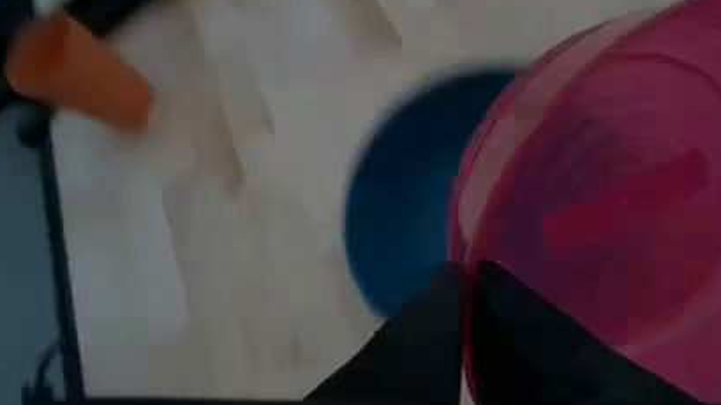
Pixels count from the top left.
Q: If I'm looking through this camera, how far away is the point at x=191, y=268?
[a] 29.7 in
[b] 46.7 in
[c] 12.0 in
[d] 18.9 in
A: d
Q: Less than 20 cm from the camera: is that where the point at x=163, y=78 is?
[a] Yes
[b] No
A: b
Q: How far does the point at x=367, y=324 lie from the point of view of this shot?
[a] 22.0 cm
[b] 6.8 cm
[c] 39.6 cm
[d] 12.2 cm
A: c
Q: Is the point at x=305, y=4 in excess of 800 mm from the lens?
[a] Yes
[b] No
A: b
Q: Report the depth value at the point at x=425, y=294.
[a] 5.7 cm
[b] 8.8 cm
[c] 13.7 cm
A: b
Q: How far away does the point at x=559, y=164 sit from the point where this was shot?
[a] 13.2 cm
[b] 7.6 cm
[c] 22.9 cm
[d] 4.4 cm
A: a
